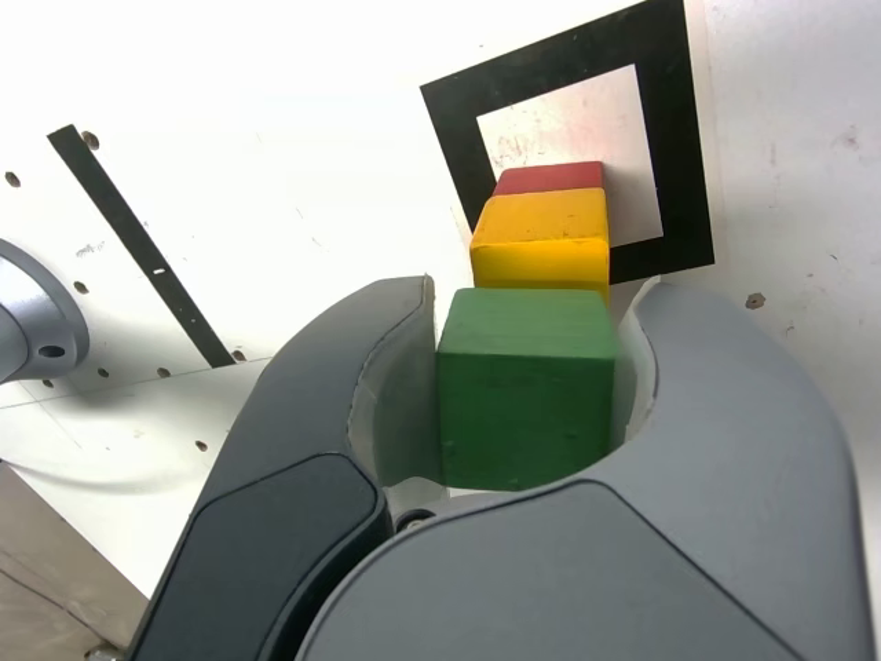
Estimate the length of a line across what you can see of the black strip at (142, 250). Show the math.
Real span ≈ 14.9 cm
Edge pixels: (59, 130), (222, 365)
Apparent span = √((222 − 59)² + (365 − 130)²) = 286 px
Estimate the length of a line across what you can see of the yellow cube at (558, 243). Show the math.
Real span ≈ 3.8 cm
Edge pixels: (471, 241), (607, 245)
Apparent span = √((607 − 471)² + (245 − 241)²) = 136 px
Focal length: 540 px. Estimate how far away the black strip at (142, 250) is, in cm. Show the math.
Depth = focal length × real span / apparent span = 540 × 14.9 / 286 = 28.1 cm
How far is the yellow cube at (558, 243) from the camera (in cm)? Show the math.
Depth = focal length × real span / apparent span = 540 × 3.8 / 136 = 15.1 cm
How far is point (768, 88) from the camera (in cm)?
18.9
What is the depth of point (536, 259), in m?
0.15
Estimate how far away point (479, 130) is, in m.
0.22
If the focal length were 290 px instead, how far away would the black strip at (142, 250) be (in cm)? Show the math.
Depth = focal length × real span / apparent span = 290 × 14.9 / 286 = 15.1 cm
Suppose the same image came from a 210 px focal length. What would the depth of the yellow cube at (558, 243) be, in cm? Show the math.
Depth = focal length × real span / apparent span = 210 × 3.8 / 136 = 5.9 cm
